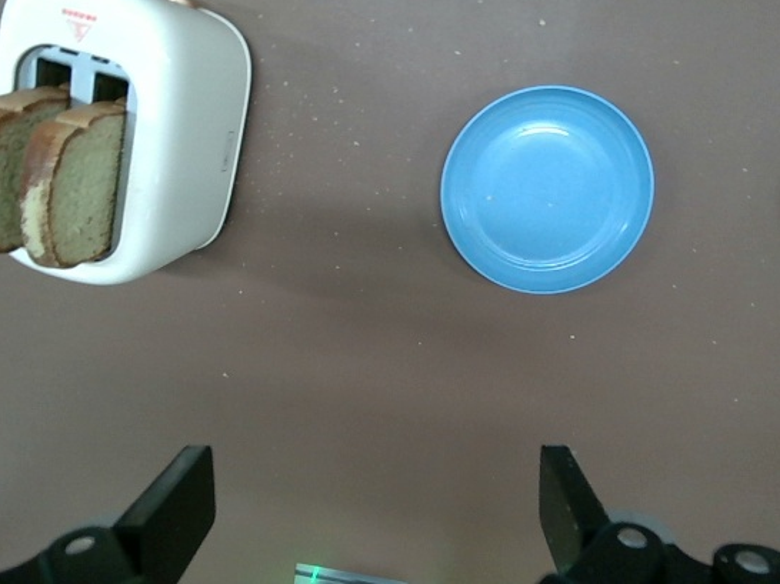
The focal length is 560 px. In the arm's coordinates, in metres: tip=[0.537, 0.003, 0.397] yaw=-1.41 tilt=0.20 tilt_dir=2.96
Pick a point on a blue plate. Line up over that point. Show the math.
Blue plate: pixel (547, 190)
Going straight down, the gripper lands at: (429, 200)
Gap right in the image: about 0.116 m
Gap up in the image: about 0.010 m
Image right, in the arm's axes = (cos(yaw), sin(yaw)) = (cos(-1.41), sin(-1.41)) = (0.160, -0.987)
Image up, in the arm's axes = (-sin(yaw), cos(yaw)) = (0.987, 0.160)
Move = gap right * image right + gap up * image up = 0.116 * (0.160, -0.987) + 0.010 * (0.987, 0.160) = (0.028, -0.113) m
Goal = tip + move = (0.537, 0.003) + (0.028, -0.113) = (0.565, -0.110) m
Distance to move = sqrt(0.028^2 + (-0.113)^2) = 0.116 m
Lined up to begin with (within 0.02 m)? 0.116 >= 0.02, so no
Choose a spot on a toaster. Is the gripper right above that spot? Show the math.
Toaster: pixel (179, 114)
Going straight down, the gripper lands at: (429, 200)
Gap right in the image: about -0.176 m
Gap up in the image: about 0.092 m
Image right, in the arm's axes = (cos(yaw), sin(yaw)) = (cos(-1.41), sin(-1.41)) = (0.160, -0.987)
Image up, in the arm's axes = (-sin(yaw), cos(yaw)) = (0.987, 0.160)
Move = gap right * image right + gap up * image up = -0.176 * (0.160, -0.987) + 0.092 * (0.987, 0.160) = (0.063, 0.188) m
Goal = tip + move = (0.537, 0.003) + (0.063, 0.188) = (0.600, 0.191) m
Distance to move = sqrt(0.063^2 + 0.188^2) = 0.198 m
Lined up (within 0.02 m)? 0.198 >= 0.02, so no
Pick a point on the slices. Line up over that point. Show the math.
Slices: pixel (52, 177)
Going straight down, the gripper lands at: (429, 200)
Gap right in the image: about -0.216 m
Gap up in the image: about 0.060 m
Image right, in the arm's axes = (cos(yaw), sin(yaw)) = (cos(-1.41), sin(-1.41)) = (0.160, -0.987)
Image up, in the arm's axes = (-sin(yaw), cos(yaw)) = (0.987, 0.160)
Move = gap right * image right + gap up * image up = -0.216 * (0.160, -0.987) + 0.060 * (0.987, 0.160) = (0.025, 0.223) m
Goal = tip + move = (0.537, 0.003) + (0.025, 0.223) = (0.562, 0.226) m
Distance to move = sqrt(0.025^2 + 0.223^2) = 0.224 m
Lined up to begin with (within 0.02 m)? 0.224 >= 0.02, so no
